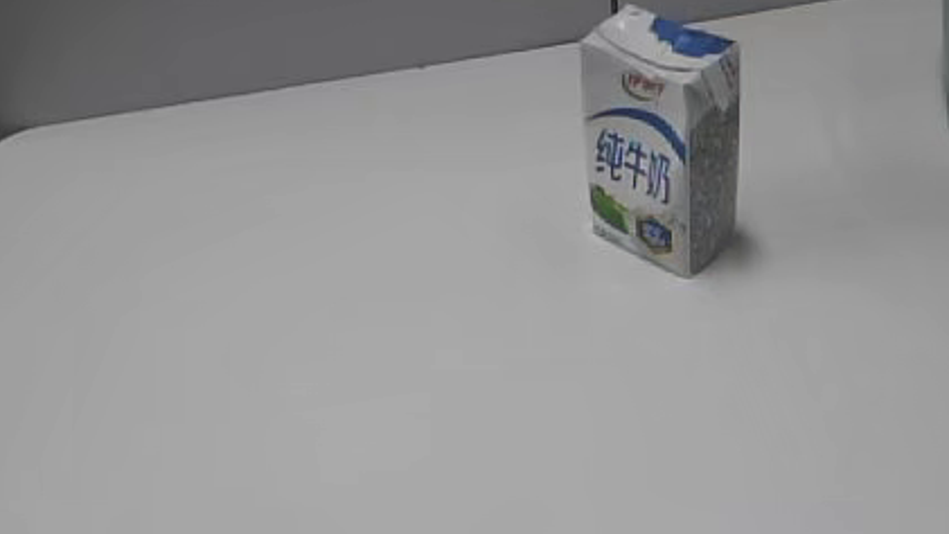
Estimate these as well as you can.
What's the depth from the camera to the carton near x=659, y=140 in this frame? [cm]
46.9 cm

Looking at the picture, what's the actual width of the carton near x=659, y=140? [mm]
69 mm

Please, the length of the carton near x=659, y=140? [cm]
10.7 cm

